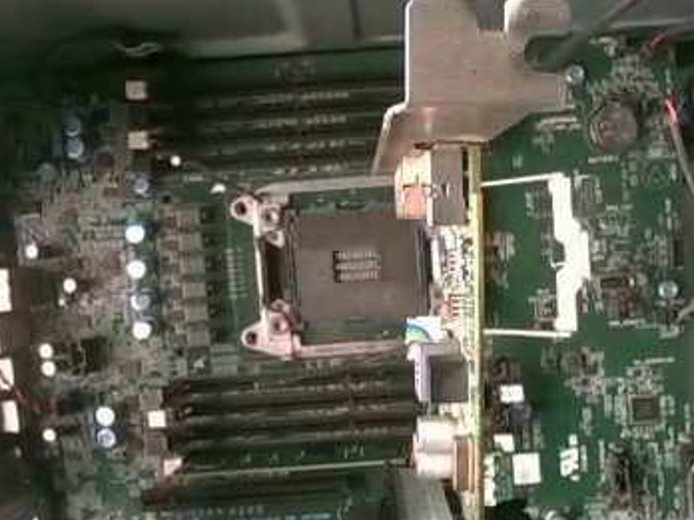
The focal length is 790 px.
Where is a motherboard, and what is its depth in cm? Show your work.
Location: (240, 311)
Edge pixels: (29, 347), (675, 324)
Span in the image = sqrt((675 - 29)^2 + (347 - 324)^2) = 646 px
True span: about 27.6 cm
Depth = focal length * true span / span in the image = 790 * 27.6 / 646 = 33.8 cm
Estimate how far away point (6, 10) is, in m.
0.260
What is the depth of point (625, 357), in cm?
34.3
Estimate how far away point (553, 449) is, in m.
0.345
